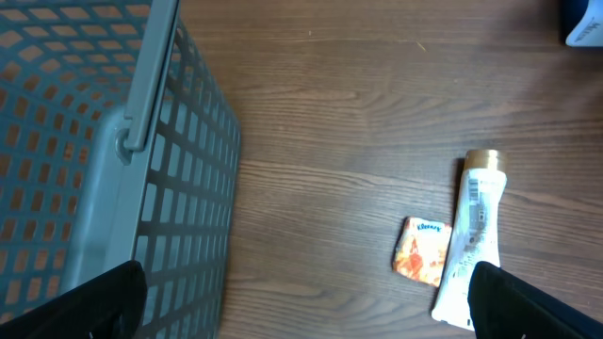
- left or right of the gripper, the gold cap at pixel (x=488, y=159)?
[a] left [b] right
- [b] right
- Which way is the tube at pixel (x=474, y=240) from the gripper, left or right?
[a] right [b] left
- [a] right
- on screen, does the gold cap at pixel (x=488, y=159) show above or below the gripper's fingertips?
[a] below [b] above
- [b] above
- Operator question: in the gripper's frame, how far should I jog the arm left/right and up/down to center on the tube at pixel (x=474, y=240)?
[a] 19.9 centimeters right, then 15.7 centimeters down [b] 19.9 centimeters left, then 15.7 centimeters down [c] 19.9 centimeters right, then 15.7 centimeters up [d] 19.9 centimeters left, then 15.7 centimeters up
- [a] 19.9 centimeters right, then 15.7 centimeters down
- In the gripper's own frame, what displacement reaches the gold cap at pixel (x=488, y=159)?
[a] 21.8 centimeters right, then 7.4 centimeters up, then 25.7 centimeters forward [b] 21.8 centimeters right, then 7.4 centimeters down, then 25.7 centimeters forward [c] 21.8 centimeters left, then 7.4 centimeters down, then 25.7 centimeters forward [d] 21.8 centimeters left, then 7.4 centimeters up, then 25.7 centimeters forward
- [b] 21.8 centimeters right, then 7.4 centimeters down, then 25.7 centimeters forward
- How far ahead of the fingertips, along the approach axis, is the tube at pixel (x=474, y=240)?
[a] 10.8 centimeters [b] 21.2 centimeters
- [b] 21.2 centimeters
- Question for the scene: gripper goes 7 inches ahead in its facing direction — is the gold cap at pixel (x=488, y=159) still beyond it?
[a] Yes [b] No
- [a] Yes
